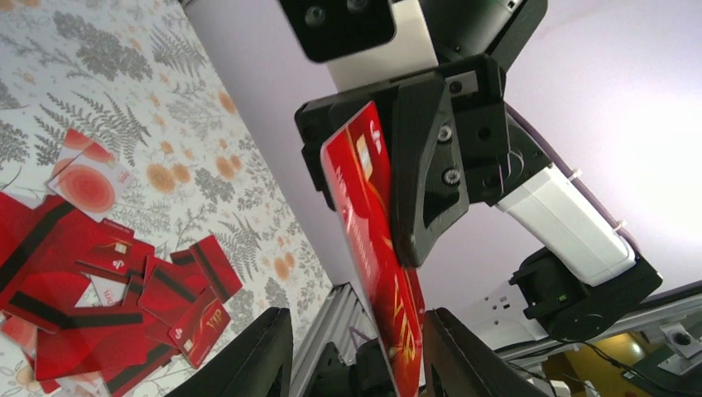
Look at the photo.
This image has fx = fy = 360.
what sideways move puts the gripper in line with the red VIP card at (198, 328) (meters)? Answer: 0.18 m left.
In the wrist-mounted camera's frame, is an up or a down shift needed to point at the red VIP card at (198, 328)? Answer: Down.
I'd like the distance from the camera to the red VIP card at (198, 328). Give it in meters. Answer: 0.40 m.
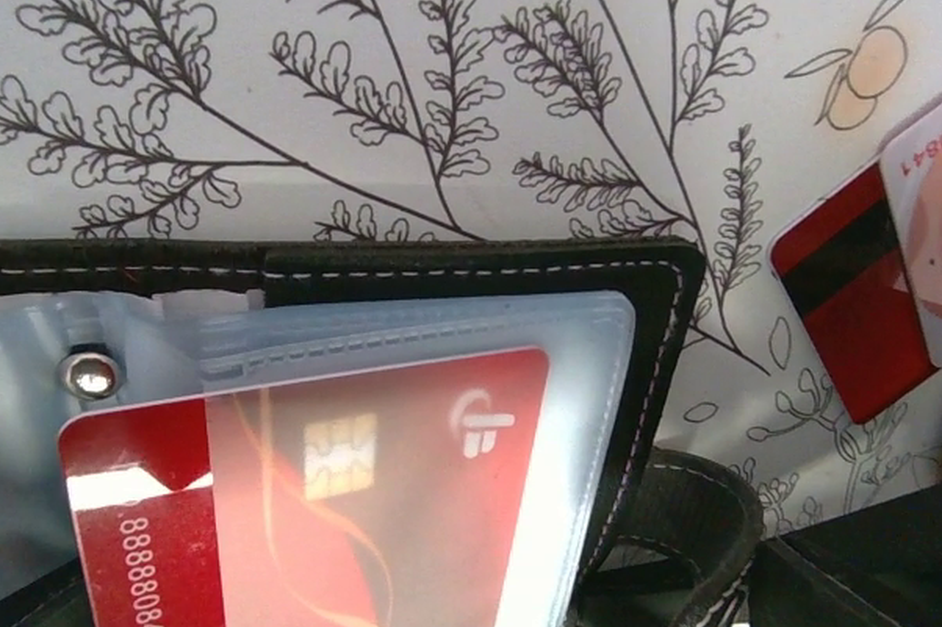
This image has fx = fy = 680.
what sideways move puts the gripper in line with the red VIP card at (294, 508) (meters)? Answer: 0.02 m left.
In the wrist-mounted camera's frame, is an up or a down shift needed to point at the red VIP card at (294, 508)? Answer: Up.
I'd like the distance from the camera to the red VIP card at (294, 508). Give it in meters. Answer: 0.08 m.
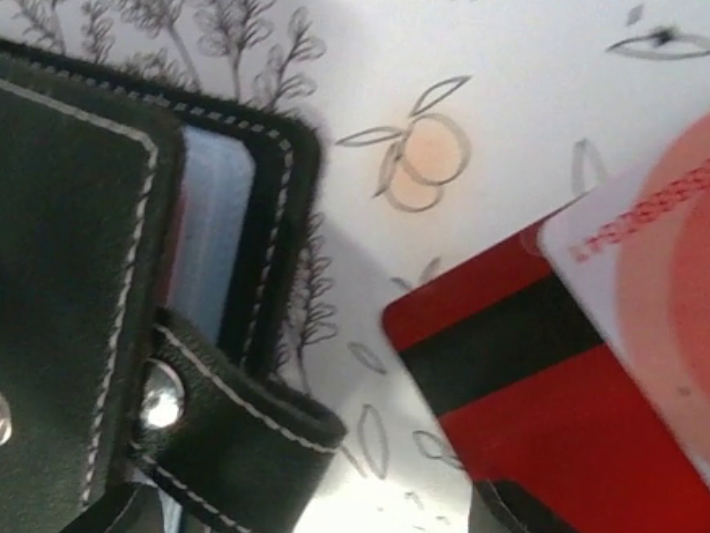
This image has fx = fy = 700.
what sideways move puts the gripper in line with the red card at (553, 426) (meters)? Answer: 0.03 m right.
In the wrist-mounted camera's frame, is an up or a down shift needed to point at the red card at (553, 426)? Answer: Up.
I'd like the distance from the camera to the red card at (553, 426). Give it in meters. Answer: 0.09 m.
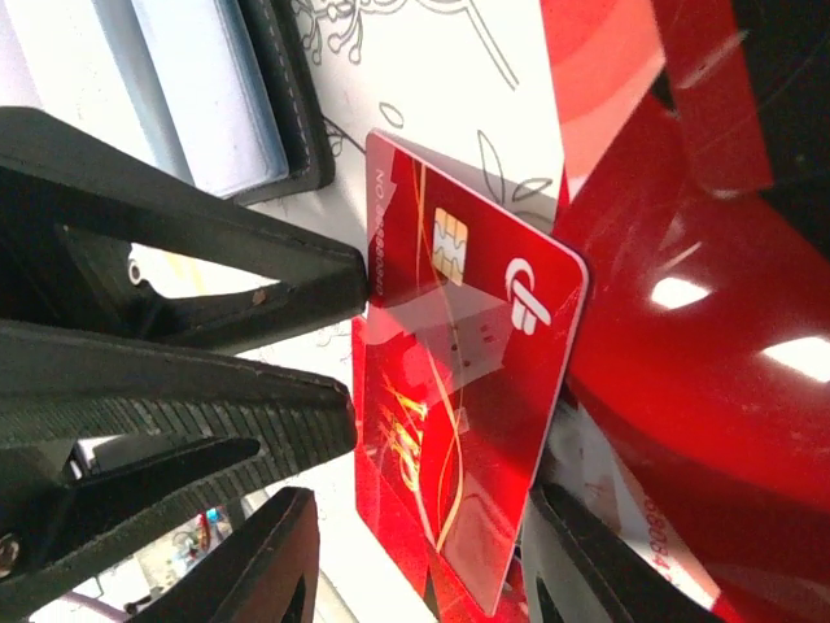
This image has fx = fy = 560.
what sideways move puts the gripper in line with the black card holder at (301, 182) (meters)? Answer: 0.03 m left.
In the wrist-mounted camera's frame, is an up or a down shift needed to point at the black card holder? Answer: Up.
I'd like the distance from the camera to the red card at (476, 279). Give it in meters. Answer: 0.09 m.
